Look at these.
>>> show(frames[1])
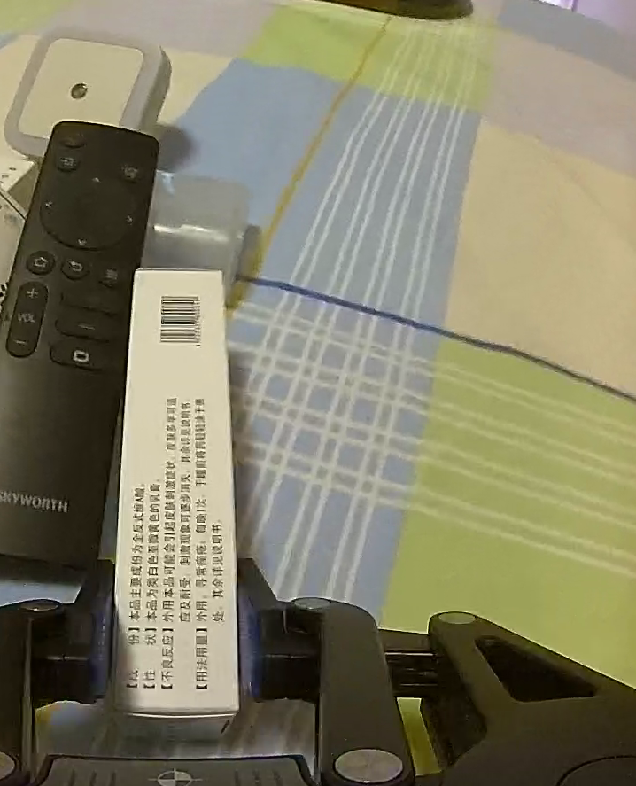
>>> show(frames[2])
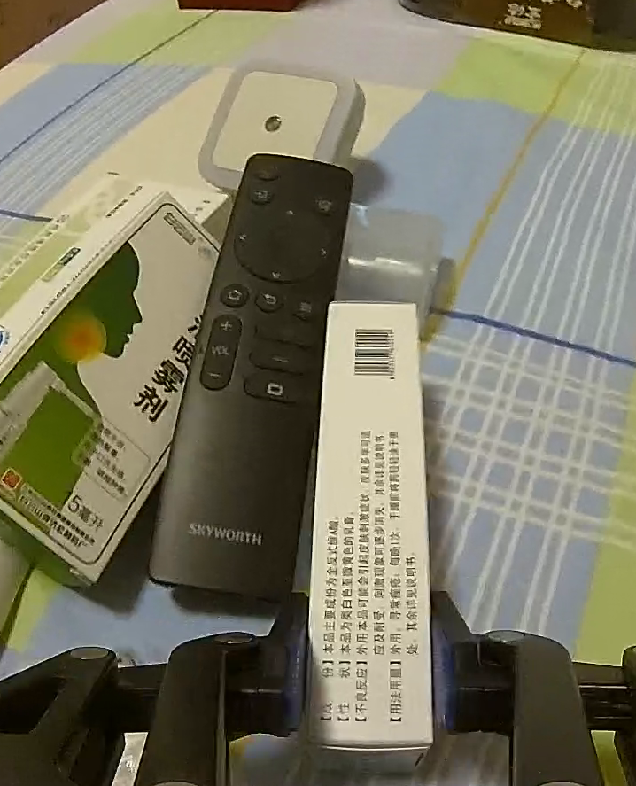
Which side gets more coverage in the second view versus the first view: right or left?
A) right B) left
B)
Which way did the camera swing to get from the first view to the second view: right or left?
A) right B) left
B)
